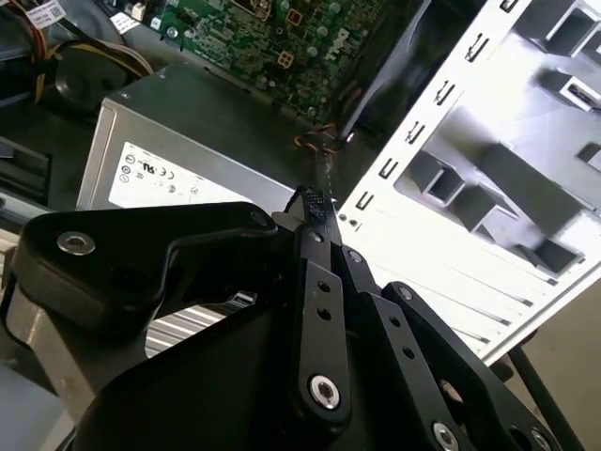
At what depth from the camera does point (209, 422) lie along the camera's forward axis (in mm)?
56

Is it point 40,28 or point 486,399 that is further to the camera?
point 40,28

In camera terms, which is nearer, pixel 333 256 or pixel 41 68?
pixel 333 256

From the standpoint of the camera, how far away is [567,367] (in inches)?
71.04

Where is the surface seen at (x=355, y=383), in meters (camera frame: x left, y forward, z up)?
(-0.012, 0.077, -0.033)

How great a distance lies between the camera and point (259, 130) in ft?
0.894

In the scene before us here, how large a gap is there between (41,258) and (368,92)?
0.546ft

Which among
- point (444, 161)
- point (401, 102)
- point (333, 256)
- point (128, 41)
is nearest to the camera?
point (333, 256)

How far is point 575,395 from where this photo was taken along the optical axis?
75.88 inches

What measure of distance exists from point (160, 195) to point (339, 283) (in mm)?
160

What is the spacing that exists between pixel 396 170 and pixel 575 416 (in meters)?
2.584

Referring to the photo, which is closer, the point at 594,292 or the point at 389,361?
the point at 389,361

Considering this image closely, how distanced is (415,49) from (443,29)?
0.050 feet

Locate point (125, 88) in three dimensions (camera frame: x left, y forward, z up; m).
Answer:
(0.100, 0.212, 0.078)

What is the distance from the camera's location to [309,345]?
70 millimetres

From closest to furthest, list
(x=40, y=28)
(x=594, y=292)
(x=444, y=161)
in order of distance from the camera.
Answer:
(x=40, y=28) < (x=444, y=161) < (x=594, y=292)

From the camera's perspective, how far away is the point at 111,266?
0.069 metres

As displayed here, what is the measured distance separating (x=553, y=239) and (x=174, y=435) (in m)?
0.279

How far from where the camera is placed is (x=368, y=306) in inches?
3.76

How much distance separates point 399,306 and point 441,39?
0.137m

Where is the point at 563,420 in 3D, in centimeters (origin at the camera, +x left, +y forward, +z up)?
(-97.2, 135.3, -71.9)

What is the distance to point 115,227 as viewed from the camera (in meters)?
0.079

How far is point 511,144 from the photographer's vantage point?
0.356 meters
